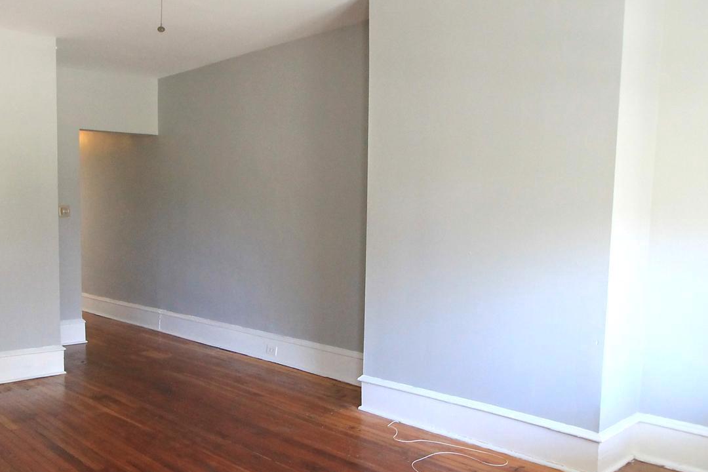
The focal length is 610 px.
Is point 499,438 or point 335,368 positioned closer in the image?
point 499,438

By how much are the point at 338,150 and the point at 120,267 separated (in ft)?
11.7

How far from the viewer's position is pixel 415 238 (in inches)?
157

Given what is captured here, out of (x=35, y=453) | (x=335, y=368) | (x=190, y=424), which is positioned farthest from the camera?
(x=335, y=368)

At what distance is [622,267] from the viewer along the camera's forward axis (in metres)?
3.38

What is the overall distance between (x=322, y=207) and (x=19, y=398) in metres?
2.78

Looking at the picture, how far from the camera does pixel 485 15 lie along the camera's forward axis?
366 centimetres

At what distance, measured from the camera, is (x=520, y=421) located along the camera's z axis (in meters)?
3.53

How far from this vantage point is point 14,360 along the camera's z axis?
4.50m

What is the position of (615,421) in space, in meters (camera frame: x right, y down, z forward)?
(1.32, 0.98, 3.45)

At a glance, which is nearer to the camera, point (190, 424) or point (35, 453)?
point (35, 453)

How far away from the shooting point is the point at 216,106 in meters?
5.94

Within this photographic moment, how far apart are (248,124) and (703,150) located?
11.6 ft

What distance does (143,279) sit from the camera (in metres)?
6.80

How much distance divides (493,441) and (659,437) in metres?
0.84

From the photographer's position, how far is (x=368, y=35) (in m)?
4.50

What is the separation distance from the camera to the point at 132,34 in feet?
15.7

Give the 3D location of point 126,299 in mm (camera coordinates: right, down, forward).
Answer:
(-2762, 773, 7020)

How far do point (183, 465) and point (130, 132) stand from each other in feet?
14.1

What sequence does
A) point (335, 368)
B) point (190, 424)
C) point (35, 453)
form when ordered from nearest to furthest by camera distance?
point (35, 453), point (190, 424), point (335, 368)

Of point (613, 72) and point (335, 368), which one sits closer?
point (613, 72)

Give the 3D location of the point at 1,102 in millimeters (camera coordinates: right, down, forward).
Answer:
(-2784, -1064, 4473)

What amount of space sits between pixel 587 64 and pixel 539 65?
0.24 metres
